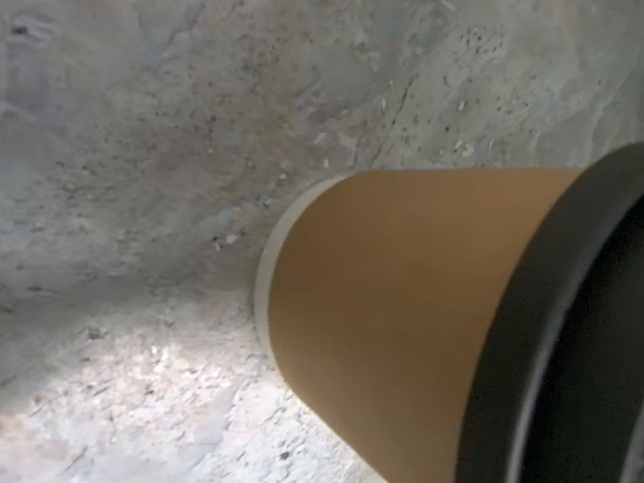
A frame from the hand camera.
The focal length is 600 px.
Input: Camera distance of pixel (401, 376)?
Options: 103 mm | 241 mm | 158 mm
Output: 103 mm
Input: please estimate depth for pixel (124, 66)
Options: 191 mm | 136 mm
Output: 136 mm
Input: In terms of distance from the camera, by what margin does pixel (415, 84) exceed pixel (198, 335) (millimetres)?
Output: 26 mm
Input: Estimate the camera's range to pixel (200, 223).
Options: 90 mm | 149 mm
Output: 149 mm
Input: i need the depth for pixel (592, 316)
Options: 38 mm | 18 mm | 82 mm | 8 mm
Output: 82 mm
